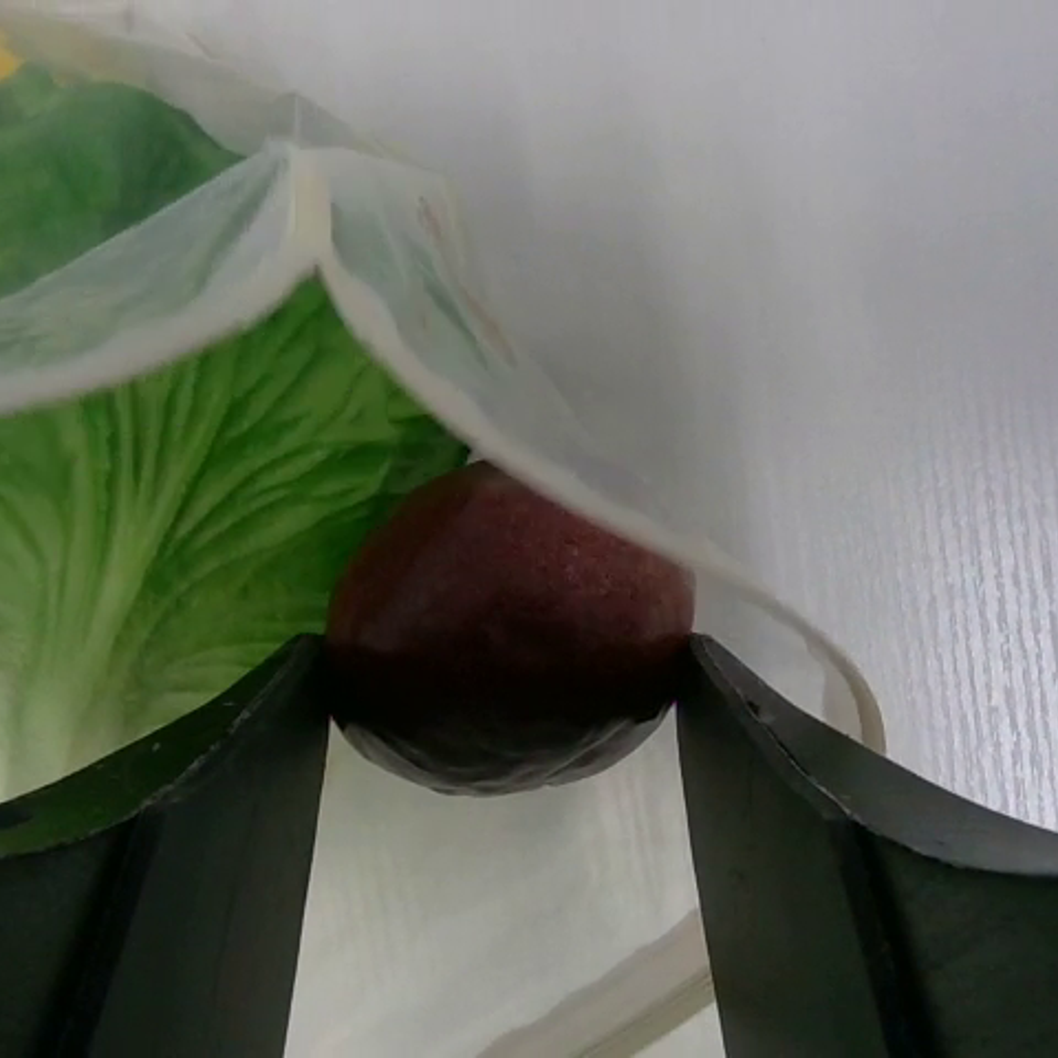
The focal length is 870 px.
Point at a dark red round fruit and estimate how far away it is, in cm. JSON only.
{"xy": [508, 640], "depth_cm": 13.2}
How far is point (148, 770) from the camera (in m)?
0.09
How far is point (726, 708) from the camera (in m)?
0.12
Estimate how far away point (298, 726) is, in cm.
12.0
